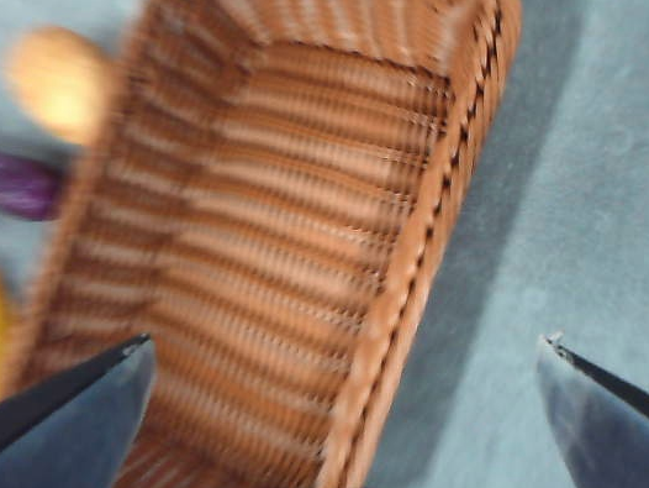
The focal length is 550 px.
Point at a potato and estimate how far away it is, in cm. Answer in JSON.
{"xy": [58, 83], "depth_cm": 30.7}
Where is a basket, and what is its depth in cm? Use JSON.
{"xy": [288, 246], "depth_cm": 30.2}
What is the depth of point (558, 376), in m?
0.122
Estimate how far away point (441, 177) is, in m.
0.218
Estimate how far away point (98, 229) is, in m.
0.275
